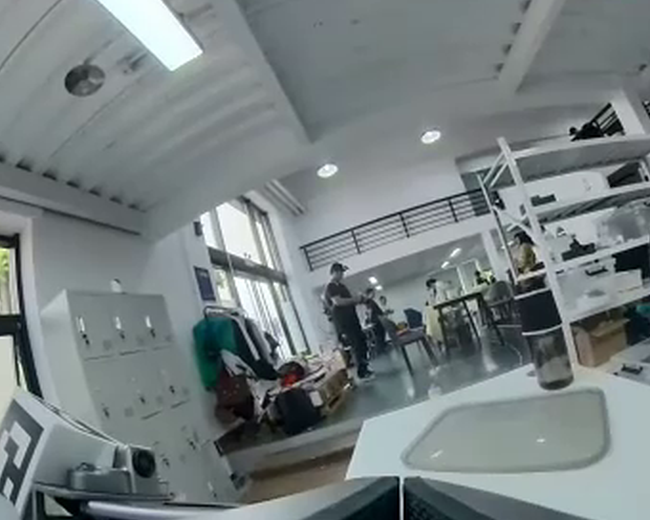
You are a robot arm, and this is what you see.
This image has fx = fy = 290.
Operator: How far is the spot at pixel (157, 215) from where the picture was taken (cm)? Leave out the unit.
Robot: 309
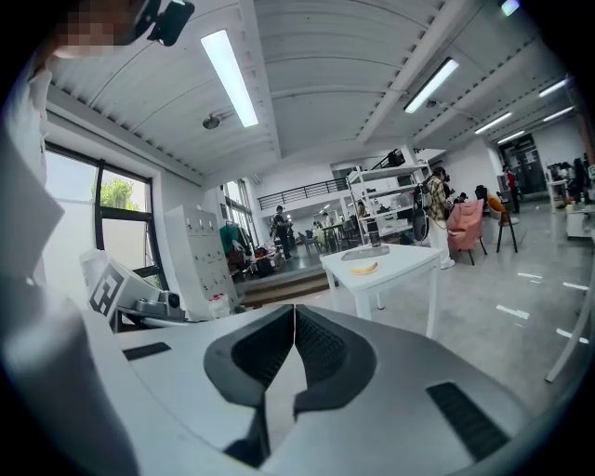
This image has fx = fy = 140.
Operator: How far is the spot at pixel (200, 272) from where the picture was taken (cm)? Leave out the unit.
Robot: 176
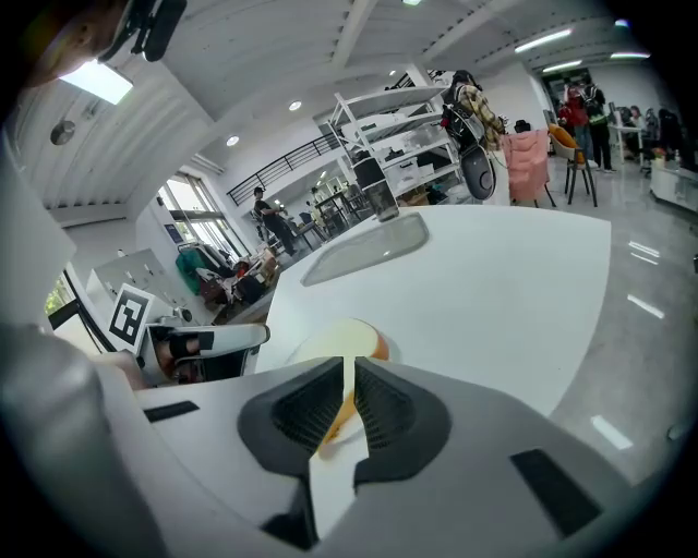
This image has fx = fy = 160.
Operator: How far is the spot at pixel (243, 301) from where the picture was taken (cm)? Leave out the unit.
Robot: 270
